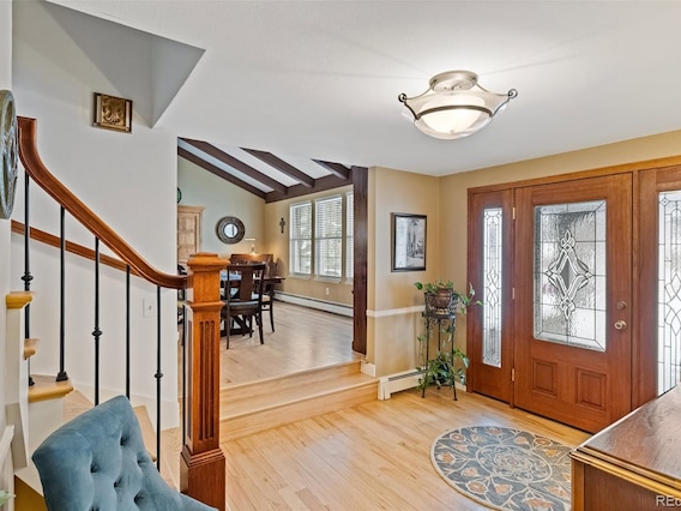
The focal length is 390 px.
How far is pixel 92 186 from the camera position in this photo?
274 centimetres

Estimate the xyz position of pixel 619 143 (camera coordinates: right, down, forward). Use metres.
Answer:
(2.23, -0.90, 3.07)

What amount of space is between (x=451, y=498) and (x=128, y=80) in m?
3.60

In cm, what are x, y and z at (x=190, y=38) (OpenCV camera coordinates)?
(-63, -90, 164)

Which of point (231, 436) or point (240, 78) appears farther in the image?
point (231, 436)

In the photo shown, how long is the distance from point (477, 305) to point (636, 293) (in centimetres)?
142

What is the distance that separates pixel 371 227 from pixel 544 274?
68.3 inches

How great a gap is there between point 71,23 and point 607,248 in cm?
433

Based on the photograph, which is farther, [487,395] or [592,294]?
[487,395]

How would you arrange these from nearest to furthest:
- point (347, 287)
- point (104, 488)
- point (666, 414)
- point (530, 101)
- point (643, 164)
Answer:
point (104, 488) < point (666, 414) < point (530, 101) < point (643, 164) < point (347, 287)

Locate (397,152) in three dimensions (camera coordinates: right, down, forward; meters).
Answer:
(0.52, -0.93, 3.52)

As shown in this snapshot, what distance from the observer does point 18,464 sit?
142cm

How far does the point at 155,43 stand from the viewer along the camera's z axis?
2.83m

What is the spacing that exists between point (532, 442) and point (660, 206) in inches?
81.5

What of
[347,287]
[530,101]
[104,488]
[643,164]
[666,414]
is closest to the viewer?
[104,488]

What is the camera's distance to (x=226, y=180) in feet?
29.0

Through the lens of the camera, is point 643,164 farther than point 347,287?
No

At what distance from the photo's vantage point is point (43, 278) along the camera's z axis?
255 centimetres

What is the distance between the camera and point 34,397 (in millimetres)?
1622

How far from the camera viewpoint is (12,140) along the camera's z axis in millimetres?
1292

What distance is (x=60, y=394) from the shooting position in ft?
5.46

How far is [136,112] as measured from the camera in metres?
2.88

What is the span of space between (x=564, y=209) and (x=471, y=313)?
141 cm
